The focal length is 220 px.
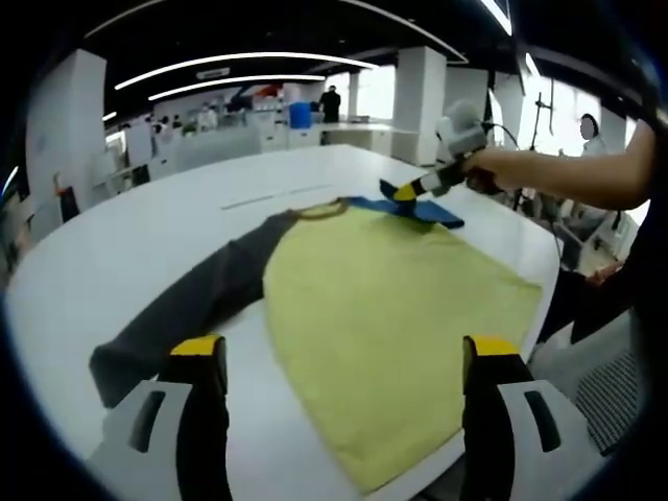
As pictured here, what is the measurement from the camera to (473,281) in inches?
11.24

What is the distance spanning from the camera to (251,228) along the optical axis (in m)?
0.400

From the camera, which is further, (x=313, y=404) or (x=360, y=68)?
(x=360, y=68)

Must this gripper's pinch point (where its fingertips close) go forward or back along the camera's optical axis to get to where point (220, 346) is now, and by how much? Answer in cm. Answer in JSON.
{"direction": "back", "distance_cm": 3.9}

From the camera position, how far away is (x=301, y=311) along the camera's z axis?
23.9 centimetres

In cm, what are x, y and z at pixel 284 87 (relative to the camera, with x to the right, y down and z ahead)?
(-151.1, -414.5, 452.0)

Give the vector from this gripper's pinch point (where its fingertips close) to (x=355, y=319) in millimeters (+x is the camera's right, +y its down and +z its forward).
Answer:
(16, 29, 109)

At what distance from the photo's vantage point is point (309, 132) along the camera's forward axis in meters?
2.304

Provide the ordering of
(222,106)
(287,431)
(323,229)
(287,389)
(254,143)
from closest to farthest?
(287,431), (287,389), (323,229), (254,143), (222,106)

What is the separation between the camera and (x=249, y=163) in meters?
0.817

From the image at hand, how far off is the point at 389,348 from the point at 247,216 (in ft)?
1.245

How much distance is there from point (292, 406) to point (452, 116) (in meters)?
0.393

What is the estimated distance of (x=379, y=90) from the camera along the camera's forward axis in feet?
13.833

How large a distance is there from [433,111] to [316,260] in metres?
4.441

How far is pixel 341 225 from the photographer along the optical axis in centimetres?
39.6

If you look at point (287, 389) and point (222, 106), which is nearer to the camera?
point (287, 389)

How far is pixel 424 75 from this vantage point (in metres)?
2.932

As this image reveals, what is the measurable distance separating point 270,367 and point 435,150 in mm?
4723

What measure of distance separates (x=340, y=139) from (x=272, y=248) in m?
3.065

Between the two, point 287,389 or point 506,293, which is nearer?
point 287,389

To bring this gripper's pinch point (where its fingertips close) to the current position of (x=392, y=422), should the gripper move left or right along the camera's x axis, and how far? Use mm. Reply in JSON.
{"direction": "right", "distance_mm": 45}

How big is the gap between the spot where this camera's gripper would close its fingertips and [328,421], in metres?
0.097

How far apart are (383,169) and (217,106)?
5631mm

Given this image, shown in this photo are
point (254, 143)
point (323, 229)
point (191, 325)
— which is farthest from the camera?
point (254, 143)

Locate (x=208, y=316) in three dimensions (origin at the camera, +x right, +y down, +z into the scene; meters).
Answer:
(-0.158, 0.082, 0.217)

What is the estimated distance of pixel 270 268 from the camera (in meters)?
0.297

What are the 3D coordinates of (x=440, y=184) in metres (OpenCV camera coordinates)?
(0.142, -0.091, 0.290)
